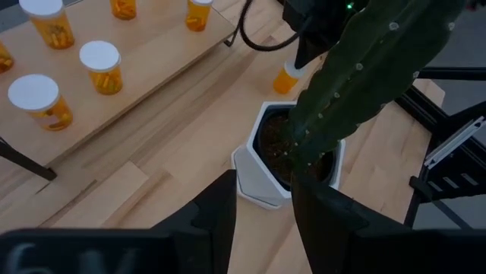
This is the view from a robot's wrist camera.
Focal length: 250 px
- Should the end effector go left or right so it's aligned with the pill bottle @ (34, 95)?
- Left.
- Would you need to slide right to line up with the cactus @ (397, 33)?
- Yes.
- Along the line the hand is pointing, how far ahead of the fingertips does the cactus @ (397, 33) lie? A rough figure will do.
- 7 cm.
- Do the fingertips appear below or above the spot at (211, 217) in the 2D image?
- Above.
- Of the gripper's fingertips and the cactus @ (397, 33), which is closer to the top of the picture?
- The cactus @ (397, 33).
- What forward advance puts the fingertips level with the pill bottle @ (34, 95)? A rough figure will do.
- 17 cm.
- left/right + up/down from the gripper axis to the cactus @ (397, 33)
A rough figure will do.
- 9 cm to the right, then 7 cm up.
